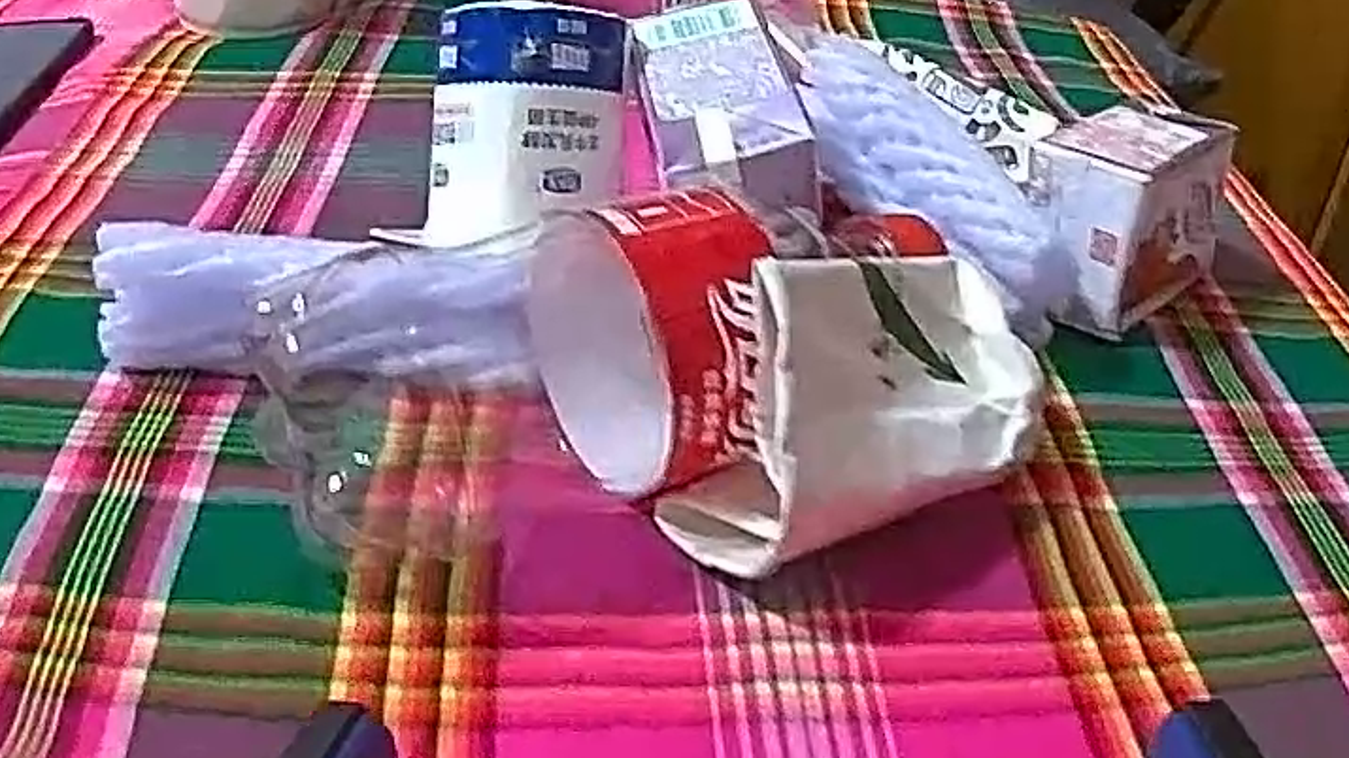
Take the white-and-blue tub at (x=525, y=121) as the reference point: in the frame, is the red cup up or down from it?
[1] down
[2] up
[1] down
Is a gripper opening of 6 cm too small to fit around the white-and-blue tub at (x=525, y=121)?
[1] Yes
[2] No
[2] No
